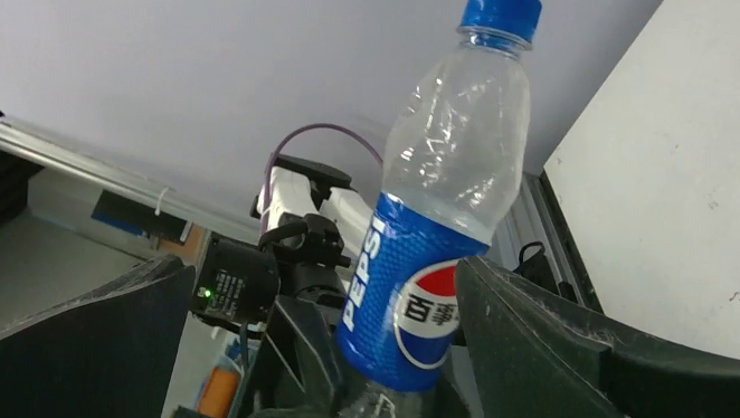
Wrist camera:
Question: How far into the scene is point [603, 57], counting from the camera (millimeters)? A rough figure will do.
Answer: About 669 millimetres.

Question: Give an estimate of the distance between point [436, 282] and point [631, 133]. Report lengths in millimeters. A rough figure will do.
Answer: About 455 millimetres.

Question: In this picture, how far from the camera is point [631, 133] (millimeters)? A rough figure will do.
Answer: About 555 millimetres.

